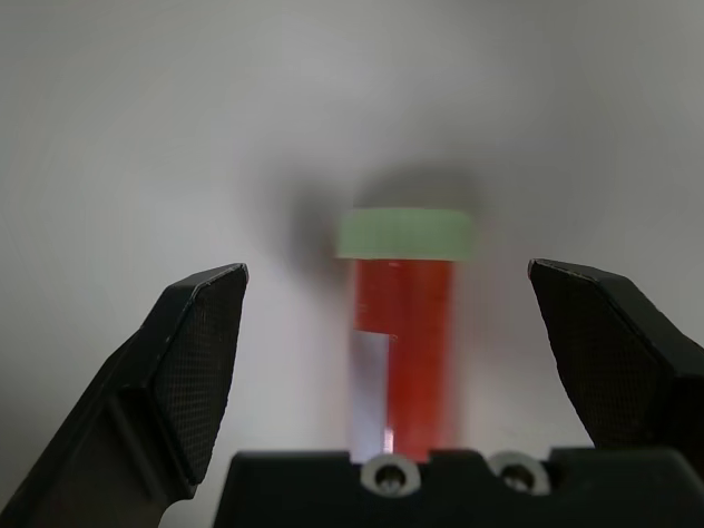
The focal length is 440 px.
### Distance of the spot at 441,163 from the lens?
0.123 m

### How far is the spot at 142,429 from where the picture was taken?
0.061 m

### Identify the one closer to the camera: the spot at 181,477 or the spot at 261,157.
the spot at 181,477

